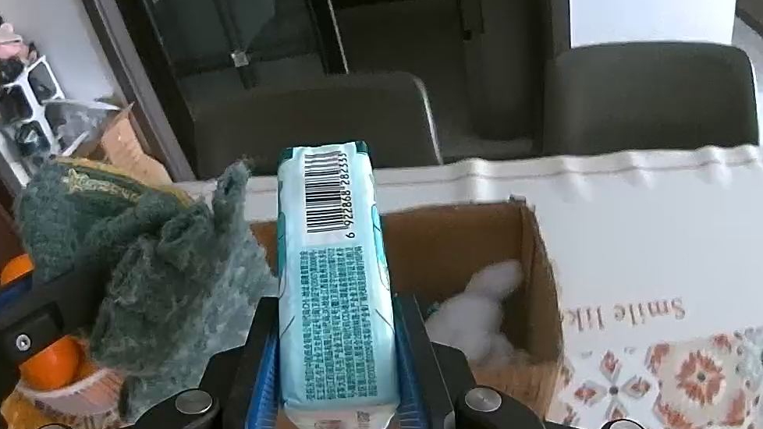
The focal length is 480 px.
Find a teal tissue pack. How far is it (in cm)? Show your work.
Position in the image: (337, 339)
Edge pixels: (279, 294), (389, 287)
Apparent size = √((389 − 279)² + (294 − 287)²) = 110 px
Physical size ≈ 2.5 cm
Depth = focal length × physical size ÷ apparent size = 480 × 2.5 ÷ 110 = 10.9 cm
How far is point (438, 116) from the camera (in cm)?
205.6
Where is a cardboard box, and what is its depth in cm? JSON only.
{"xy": [437, 245], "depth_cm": 38.3}
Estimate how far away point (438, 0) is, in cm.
310.3
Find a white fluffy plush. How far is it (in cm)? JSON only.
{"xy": [463, 322], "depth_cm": 36.4}
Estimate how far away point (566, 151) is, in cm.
62.5
